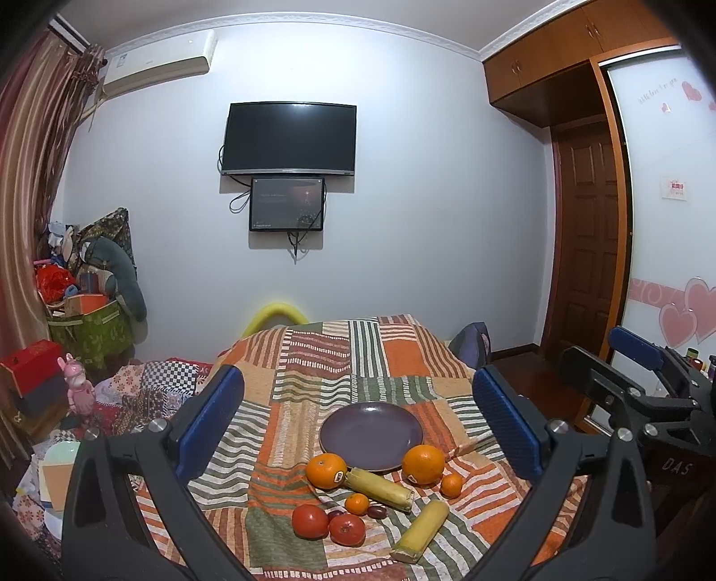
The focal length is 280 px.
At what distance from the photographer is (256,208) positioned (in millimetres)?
1328

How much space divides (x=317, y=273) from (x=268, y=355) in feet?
2.942

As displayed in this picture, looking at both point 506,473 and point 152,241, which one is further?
point 152,241

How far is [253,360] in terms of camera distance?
663 millimetres

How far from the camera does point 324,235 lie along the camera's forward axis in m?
1.526

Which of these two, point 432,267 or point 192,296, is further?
point 432,267

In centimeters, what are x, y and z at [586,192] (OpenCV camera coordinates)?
(177.4, -75.4, 150.7)

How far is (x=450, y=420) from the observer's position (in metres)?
0.509

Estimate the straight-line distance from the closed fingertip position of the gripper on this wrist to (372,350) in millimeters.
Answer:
704

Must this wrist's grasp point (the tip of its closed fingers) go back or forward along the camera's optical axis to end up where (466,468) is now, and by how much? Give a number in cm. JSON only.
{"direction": "forward", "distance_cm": 23.5}

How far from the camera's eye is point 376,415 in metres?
0.528

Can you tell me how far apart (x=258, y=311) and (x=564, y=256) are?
2.332 meters

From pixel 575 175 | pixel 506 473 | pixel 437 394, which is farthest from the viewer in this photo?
pixel 575 175

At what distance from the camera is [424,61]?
143.3cm

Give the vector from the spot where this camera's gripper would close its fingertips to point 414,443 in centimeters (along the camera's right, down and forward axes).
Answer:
(10.1, 25.0, 31.0)

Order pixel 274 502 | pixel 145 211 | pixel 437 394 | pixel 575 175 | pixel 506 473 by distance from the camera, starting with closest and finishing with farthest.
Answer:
pixel 274 502 < pixel 506 473 < pixel 437 394 < pixel 145 211 < pixel 575 175

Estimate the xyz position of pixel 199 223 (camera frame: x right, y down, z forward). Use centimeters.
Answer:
(-90.2, -36.6, 133.3)

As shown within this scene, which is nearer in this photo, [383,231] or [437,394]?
[437,394]

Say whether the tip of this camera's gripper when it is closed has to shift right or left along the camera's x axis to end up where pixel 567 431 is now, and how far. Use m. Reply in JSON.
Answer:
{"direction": "right", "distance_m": 0.070}

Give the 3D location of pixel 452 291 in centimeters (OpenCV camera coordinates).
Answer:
(63.1, 1.7, 179.9)

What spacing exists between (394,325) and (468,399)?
1.395 ft

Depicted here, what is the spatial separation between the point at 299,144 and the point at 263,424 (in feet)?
4.449

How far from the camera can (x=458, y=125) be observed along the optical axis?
62.46 inches

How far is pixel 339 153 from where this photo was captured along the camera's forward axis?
1388 millimetres

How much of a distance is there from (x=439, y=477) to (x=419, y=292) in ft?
4.733

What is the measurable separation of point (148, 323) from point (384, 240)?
1573 millimetres

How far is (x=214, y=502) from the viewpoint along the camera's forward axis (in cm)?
27.9
